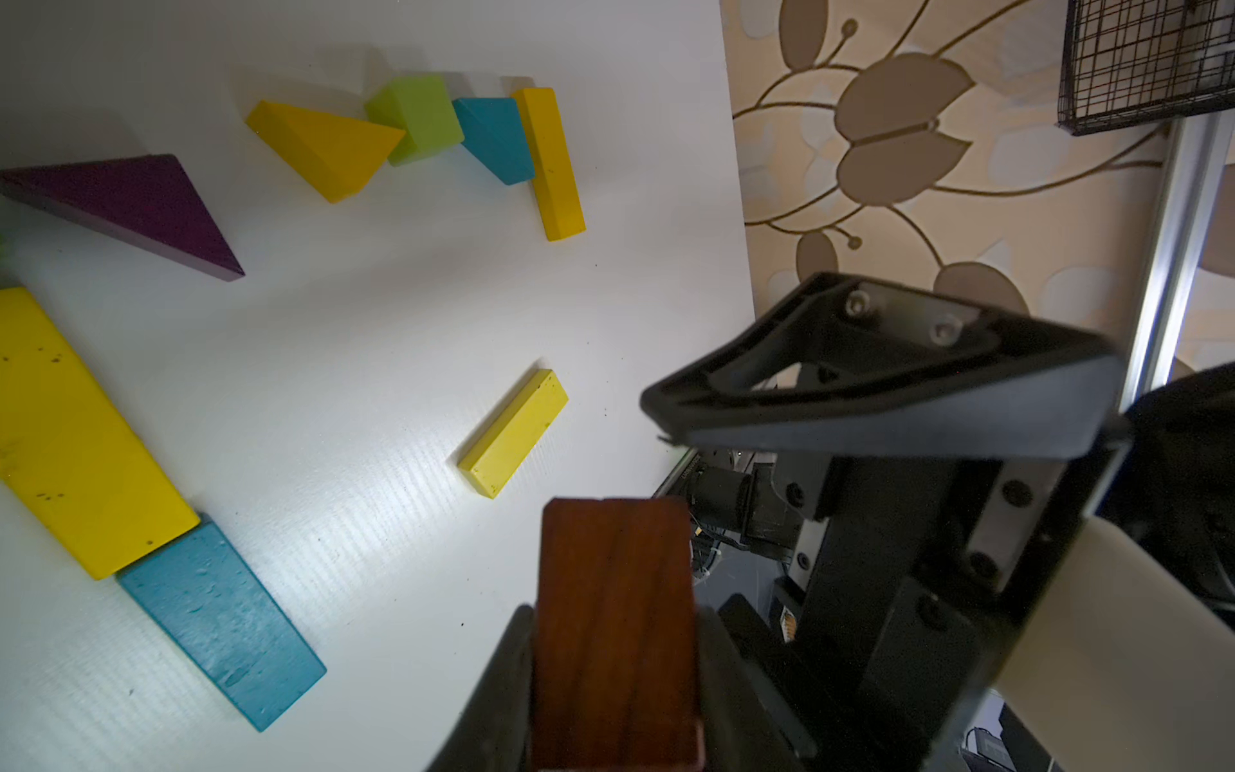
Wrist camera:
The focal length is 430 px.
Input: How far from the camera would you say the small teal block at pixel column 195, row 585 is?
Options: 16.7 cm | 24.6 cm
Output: 16.7 cm
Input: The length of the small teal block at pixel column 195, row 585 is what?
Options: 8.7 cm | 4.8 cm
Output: 8.7 cm
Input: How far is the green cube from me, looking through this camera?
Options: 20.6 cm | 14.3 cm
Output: 20.6 cm
